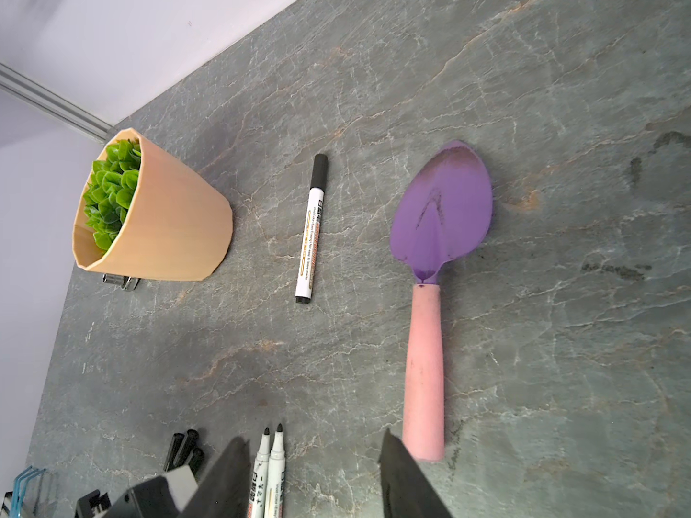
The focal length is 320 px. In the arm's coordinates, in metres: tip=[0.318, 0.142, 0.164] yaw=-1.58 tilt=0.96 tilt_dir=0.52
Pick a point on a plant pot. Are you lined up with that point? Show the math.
Plant pot: pixel (176, 232)
Where the gripper would land, going straight down: (434, 417)
Gap right in the image ≈ -0.212 m
Gap up in the image ≈ 0.150 m
Image right, in the arm's axes = (cos(yaw), sin(yaw)) = (cos(-1.58), sin(-1.58)) = (-0.009, -1.000)
Image up, in the arm's axes = (-sin(yaw), cos(yaw)) = (1.000, -0.009)
Move = gap right × image right + gap up × image up = -0.212 × (-0.009, -1.000) + 0.150 × (1.000, -0.009) = (0.152, 0.211) m
Target = tip + move = (0.318, 0.142) + (0.152, 0.211) = (0.470, 0.353) m
Distance to move = √(0.152² + 0.211²) = 0.260 m
Lined up (within 0.02 m)? 0.260 ≥ 0.02, so no
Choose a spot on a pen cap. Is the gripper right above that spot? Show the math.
Pen cap: pixel (320, 168)
Where the gripper would land, going straight down: (434, 417)
Gap right in the image ≈ -0.086 m
Gap up in the image ≈ 0.203 m
Image right, in the arm's axes = (cos(yaw), sin(yaw)) = (cos(-1.58), sin(-1.58)) = (-0.009, -1.000)
Image up, in the arm's axes = (-sin(yaw), cos(yaw)) = (1.000, -0.009)
Move = gap right × image right + gap up × image up = -0.086 × (-0.009, -1.000) + 0.203 × (1.000, -0.009) = (0.204, 0.084) m
Target = tip + move = (0.318, 0.142) + (0.204, 0.084) = (0.522, 0.226) m
Distance to move = √(0.204² + 0.084²) = 0.221 m
Lined up (within 0.02 m)? 0.221 ≥ 0.02, so no
